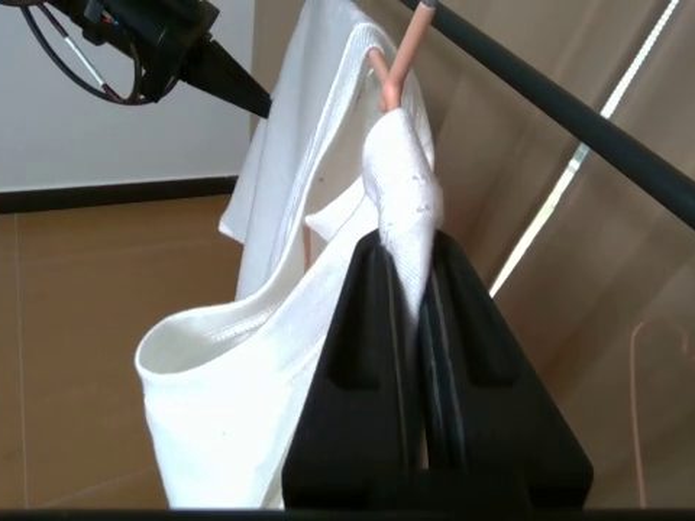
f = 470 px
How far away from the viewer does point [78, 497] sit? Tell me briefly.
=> The camera is separated from point [78, 497] by 114 centimeters.
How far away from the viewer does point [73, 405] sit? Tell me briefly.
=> The camera is separated from point [73, 405] by 130 centimeters.
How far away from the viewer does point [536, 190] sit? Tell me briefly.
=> The camera is separated from point [536, 190] by 69 centimeters.
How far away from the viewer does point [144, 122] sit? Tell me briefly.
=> The camera is separated from point [144, 122] by 172 centimeters.
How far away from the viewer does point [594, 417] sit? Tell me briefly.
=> The camera is separated from point [594, 417] by 67 centimeters.
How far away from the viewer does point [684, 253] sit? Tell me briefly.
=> The camera is separated from point [684, 253] by 51 centimeters.
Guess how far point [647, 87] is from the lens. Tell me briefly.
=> The depth of point [647, 87] is 53 centimeters.
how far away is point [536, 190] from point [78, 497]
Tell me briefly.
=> As the crow flies, point [78, 497] to point [536, 190] is 124 centimeters.
